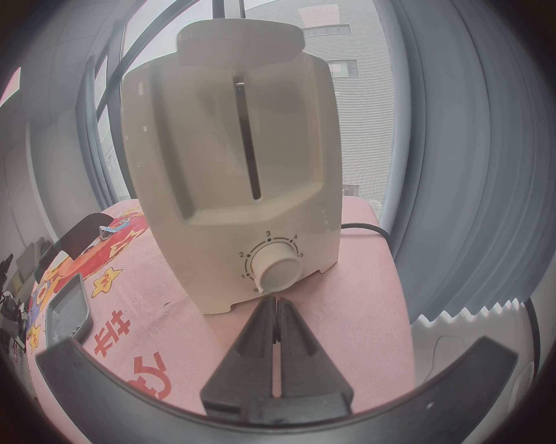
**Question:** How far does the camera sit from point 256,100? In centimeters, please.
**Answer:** 6.0 cm

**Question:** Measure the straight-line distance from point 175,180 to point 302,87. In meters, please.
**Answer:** 0.082 m

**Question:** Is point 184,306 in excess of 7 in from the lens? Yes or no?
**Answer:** no

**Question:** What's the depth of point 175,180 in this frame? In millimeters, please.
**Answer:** 60 mm

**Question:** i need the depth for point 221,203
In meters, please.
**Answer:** 0.074 m

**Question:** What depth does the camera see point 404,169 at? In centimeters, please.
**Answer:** 30.7 cm

